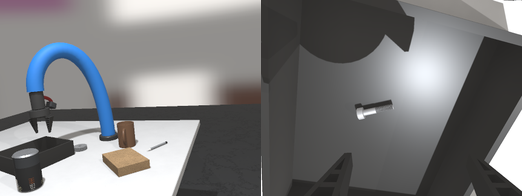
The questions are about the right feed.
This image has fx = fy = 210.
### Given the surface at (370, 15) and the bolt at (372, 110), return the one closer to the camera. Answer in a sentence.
Checking the surface at (370, 15) against the bolt at (372, 110), the one with less depth is the surface at (370, 15).

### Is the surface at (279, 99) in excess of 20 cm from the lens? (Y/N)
N.

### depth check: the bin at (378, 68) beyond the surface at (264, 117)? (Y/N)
Y.

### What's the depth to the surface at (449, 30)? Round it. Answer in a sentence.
Along the camera's viewing axis, the surface at (449, 30) is 18 cm out.

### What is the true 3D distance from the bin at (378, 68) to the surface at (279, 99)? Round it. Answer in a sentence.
A straight line from the bin at (378, 68) to the surface at (279, 99) would be 8 cm long.

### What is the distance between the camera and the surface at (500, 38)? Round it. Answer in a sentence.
The estimated depth of the surface at (500, 38) from the camera is 13 cm.

